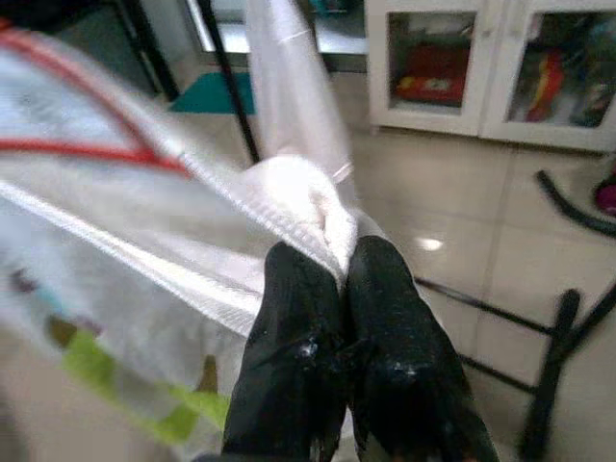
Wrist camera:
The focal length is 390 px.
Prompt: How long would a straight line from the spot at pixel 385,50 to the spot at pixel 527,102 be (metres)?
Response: 0.427 metres

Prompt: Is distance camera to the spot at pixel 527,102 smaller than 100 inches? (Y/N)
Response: Y

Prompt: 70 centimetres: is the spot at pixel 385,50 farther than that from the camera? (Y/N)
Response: Y

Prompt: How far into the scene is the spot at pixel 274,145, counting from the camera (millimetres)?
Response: 529 millimetres

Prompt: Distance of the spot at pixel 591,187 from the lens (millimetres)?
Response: 1041 millimetres

